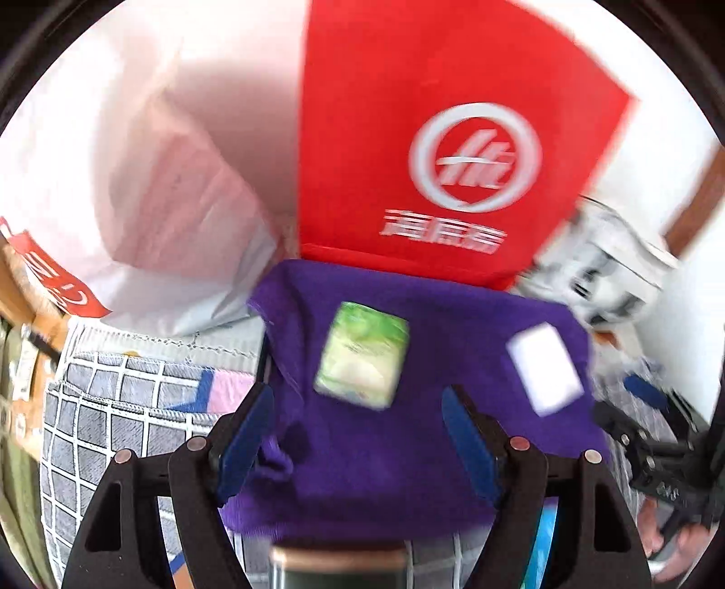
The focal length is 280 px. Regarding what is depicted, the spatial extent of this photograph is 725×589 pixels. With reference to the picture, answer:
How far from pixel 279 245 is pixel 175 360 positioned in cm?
13.9

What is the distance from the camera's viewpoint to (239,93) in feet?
0.590

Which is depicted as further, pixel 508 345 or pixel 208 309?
pixel 508 345

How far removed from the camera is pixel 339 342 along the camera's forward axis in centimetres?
20.9

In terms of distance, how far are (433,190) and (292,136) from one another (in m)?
0.154

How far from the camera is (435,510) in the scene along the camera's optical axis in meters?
0.171

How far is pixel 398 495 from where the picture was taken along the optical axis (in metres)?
0.177

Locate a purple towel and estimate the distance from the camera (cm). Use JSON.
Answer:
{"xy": [385, 444], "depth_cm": 19.7}

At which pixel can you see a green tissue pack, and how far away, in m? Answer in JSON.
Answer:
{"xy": [363, 356], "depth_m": 0.206}

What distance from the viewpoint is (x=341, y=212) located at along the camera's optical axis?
0.635 ft

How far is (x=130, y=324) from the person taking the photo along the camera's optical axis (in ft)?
0.512

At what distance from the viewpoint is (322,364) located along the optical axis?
201mm

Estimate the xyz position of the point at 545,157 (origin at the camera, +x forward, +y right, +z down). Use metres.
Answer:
(0.136, 0.128, -0.107)

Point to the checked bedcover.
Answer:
(113, 408)

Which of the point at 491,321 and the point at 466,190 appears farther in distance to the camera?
the point at 491,321

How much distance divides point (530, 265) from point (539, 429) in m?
0.165

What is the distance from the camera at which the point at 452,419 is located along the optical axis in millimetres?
99

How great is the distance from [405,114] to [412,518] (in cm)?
26.9

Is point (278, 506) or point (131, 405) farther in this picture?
point (131, 405)

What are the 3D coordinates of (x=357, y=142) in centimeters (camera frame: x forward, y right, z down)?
(14.4, 0.0, -10.3)

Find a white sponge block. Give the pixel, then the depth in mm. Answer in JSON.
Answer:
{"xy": [544, 367], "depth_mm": 222}

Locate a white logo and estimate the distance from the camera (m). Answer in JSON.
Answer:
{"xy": [453, 136], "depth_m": 0.134}

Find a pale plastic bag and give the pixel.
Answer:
[136,159]
